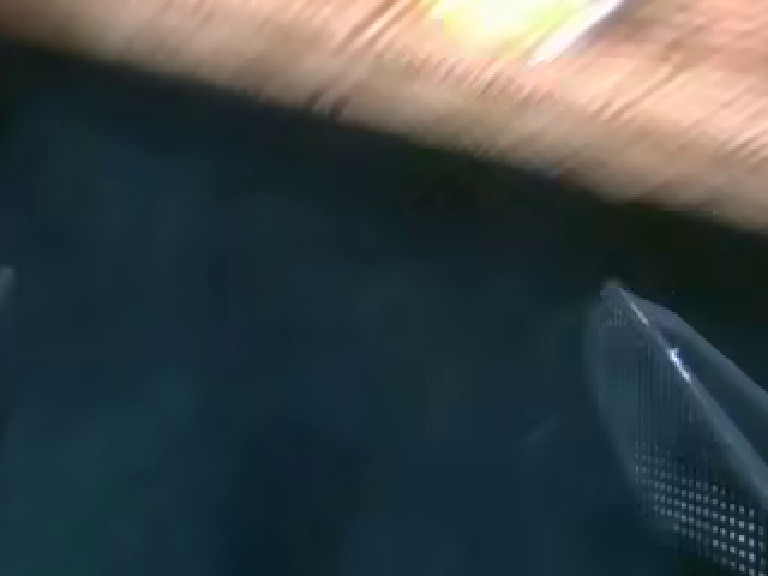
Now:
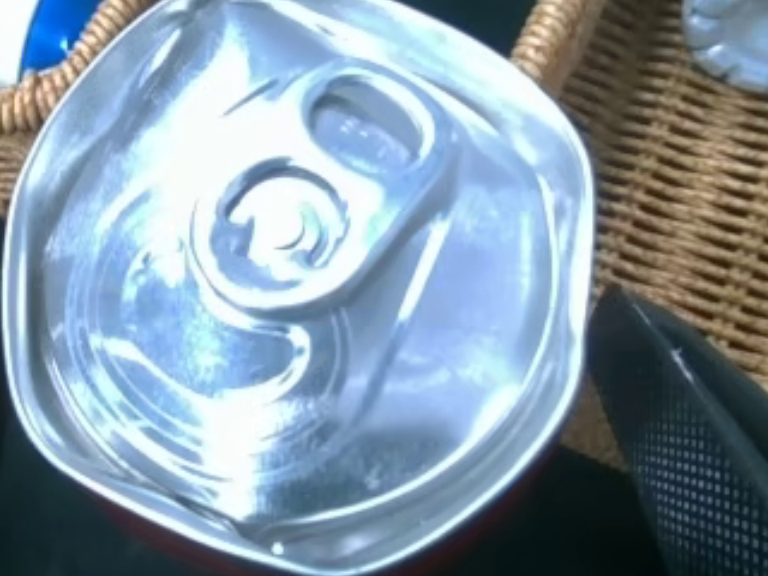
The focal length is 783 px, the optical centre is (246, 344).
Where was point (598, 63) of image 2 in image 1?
out of view
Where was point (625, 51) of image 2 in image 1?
out of view
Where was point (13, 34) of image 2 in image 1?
out of view
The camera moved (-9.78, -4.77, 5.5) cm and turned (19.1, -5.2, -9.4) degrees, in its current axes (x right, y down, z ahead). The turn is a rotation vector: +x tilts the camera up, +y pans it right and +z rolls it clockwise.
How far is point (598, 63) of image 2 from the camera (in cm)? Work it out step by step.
Match in image 1: out of view, so can't triangulate
Depth ~ 22.2 cm
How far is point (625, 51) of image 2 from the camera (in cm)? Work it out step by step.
Match in image 1: out of view, so can't triangulate
Depth ~ 22.2 cm
